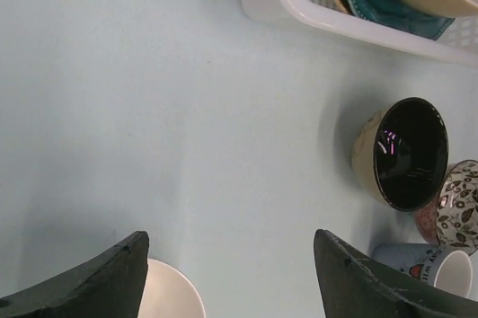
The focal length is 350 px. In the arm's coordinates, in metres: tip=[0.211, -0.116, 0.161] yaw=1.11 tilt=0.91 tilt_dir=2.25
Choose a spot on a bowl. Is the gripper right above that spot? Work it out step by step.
Bowl: at (456, 218)
Spot straight below the gripper: (145, 205)
Error right in the image ≈ 0.395 m
Error up in the image ≈ -0.040 m
Image right, in the arm's axes = (cos(yaw), sin(yaw)) = (cos(1.11), sin(1.11)) = (0.445, 0.896)
Image up, in the arm's axes = (-sin(yaw), cos(yaw)) = (-0.896, 0.445)
Move = error right × image right + error up × image up = 0.395 × (0.445, 0.896) + (-0.040) × (-0.896, 0.445) = (0.212, 0.336) m
Target = tip + move = (0.211, -0.116) + (0.212, 0.336) = (0.423, 0.220) m
Length of the move = √(0.212² + 0.336²) = 0.397 m
Lined up (within 0.02 m)? 0.397 ≥ 0.02, so no
